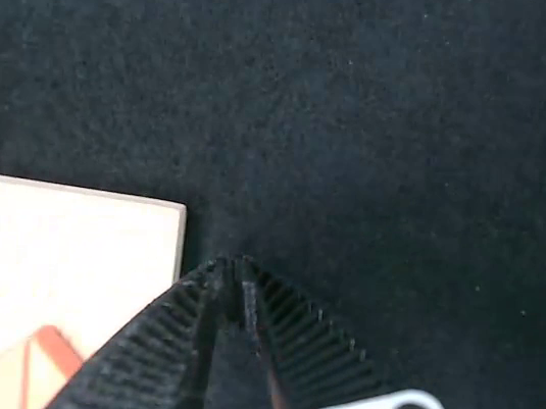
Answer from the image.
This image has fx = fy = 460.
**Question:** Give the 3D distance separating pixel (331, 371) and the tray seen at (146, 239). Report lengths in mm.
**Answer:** 63 mm.

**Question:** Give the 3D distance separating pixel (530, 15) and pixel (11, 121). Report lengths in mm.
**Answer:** 138 mm.

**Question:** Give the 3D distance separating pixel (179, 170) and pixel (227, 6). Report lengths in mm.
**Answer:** 44 mm.

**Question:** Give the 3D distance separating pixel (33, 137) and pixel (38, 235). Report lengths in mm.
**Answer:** 26 mm.

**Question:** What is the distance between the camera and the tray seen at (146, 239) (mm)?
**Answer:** 126 mm.

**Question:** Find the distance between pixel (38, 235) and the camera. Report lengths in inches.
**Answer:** 5.0 in.

